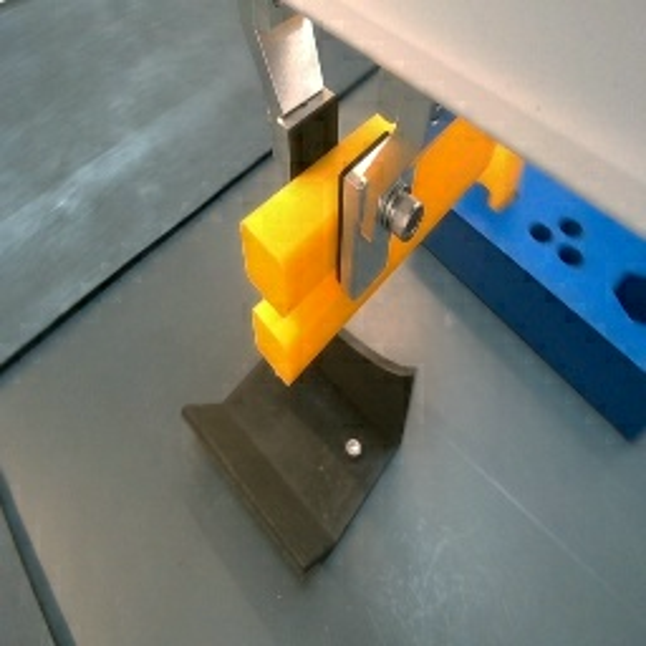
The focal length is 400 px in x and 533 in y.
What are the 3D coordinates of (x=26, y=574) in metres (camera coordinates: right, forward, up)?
(-0.191, 0.258, -0.125)

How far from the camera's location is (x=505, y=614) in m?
0.239

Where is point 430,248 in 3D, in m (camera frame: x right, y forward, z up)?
(0.113, 0.387, 0.055)

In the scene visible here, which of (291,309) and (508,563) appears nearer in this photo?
(291,309)

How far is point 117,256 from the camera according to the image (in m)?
0.386

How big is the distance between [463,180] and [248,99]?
338mm

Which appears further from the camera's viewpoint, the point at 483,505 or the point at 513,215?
the point at 513,215

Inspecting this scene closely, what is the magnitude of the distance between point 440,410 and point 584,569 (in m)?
0.116

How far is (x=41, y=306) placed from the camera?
355 mm

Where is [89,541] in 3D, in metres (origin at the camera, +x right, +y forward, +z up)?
(-0.157, 0.272, -0.114)

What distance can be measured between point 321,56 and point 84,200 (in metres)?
0.323

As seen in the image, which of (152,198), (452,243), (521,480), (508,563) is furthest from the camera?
(152,198)

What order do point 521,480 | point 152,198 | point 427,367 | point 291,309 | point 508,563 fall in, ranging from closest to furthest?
point 291,309 < point 508,563 < point 521,480 < point 427,367 < point 152,198

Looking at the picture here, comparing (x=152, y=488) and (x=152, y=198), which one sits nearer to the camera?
(x=152, y=488)

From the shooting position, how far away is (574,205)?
0.337 metres

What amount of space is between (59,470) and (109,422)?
42 mm

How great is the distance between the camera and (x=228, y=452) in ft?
0.868

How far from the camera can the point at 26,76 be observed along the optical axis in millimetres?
363

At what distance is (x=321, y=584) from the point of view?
0.253 m

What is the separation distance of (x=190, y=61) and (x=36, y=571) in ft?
1.271

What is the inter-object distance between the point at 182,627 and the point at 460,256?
0.307 meters

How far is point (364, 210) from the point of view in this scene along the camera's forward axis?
125mm

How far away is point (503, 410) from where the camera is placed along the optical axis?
1.000 ft
